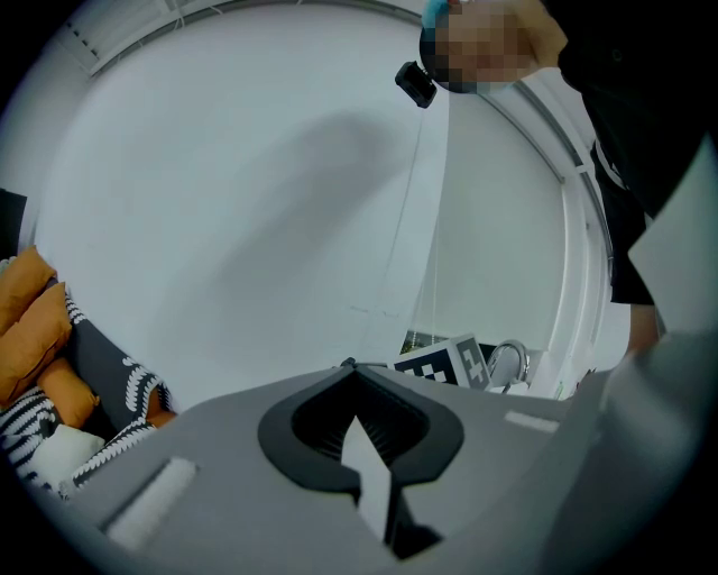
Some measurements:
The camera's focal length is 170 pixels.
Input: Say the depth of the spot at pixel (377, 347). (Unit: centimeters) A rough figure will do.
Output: approximately 37 cm
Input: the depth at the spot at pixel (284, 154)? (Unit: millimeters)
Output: approximately 314 mm
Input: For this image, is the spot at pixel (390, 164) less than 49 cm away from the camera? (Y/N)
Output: Y
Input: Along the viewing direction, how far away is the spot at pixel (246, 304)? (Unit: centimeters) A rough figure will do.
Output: approximately 32 cm
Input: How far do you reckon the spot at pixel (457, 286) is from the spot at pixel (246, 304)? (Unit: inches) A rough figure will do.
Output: approximately 27 in
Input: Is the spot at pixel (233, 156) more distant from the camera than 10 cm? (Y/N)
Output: Y
